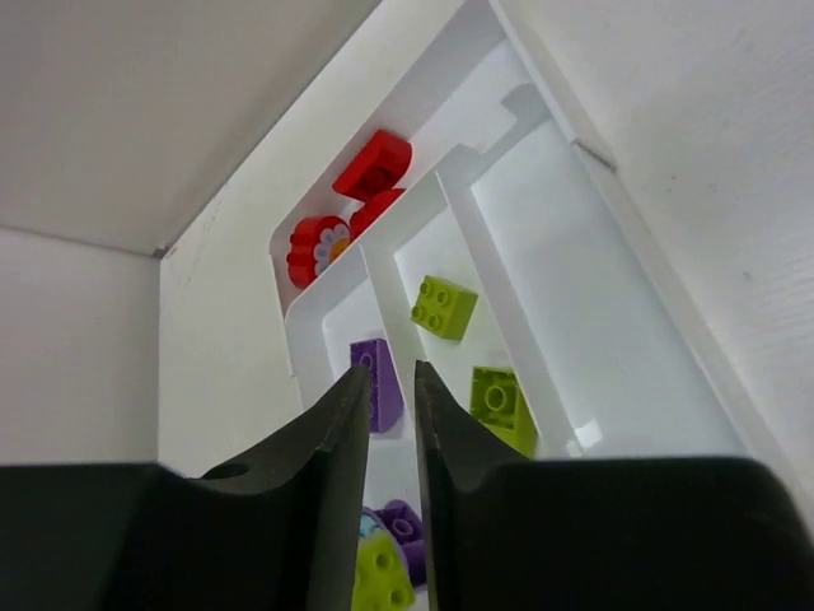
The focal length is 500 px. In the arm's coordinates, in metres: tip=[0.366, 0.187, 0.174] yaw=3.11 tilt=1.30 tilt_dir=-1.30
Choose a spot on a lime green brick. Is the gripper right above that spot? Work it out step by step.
Lime green brick: at (383, 588)
Where the gripper would land: (616, 404)
Gap right in the picture ≈ -0.066 m
Gap up in the picture ≈ -0.077 m
Picture right, in the arm's axes = (cos(yaw), sin(yaw)) = (cos(3.11), sin(3.11)) = (-1.000, 0.032)
Picture up, in the arm's axes = (-sin(yaw), cos(yaw)) = (-0.032, -1.000)
Move = gap right · picture right + gap up · picture up = -0.066 · (-1.000, 0.032) + (-0.077) · (-0.032, -1.000) = (0.068, 0.075) m
Goal = tip + move = (0.366, 0.187) + (0.068, 0.075) = (0.434, 0.262) m
Distance to move = √(0.068² + 0.075²) = 0.101 m
Lined up (within 0.02 m)? 0.101 ≥ 0.02, so no
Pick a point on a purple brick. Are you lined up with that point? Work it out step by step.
Purple brick: at (372, 353)
Where the gripper would land: (616, 404)
Gap right in the picture ≈ -0.157 m
Gap up in the picture ≈ 0.046 m
Picture right, in the arm's axes = (cos(yaw), sin(yaw)) = (cos(3.11), sin(3.11)) = (-1.000, 0.032)
Picture up, in the arm's axes = (-sin(yaw), cos(yaw)) = (-0.032, -1.000)
Move = gap right · picture right + gap up · picture up = -0.157 · (-1.000, 0.032) + 0.046 · (-0.032, -1.000) = (0.156, -0.051) m
Goal = tip + move = (0.366, 0.187) + (0.156, -0.051) = (0.522, 0.136) m
Distance to move = √(0.156² + (-0.051)²) = 0.164 m
Lined up (within 0.02 m)? 0.164 ≥ 0.02, so no
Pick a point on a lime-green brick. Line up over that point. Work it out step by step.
Lime-green brick: at (445, 304)
Where the gripper would land: (616, 404)
Gap right in the picture ≈ -0.085 m
Gap up in the picture ≈ 0.064 m
Picture right, in the arm's axes = (cos(yaw), sin(yaw)) = (cos(3.11), sin(3.11)) = (-1.000, 0.032)
Picture up, in the arm's axes = (-sin(yaw), cos(yaw)) = (-0.032, -1.000)
Move = gap right · picture right + gap up · picture up = -0.085 · (-1.000, 0.032) + 0.064 · (-0.032, -1.000) = (0.083, -0.067) m
Goal = tip + move = (0.366, 0.187) + (0.083, -0.067) = (0.449, 0.120) m
Distance to move = √(0.083² + (-0.067)²) = 0.107 m
Lined up before the move (within 0.02 m)? 0.107 ≥ 0.02, so no
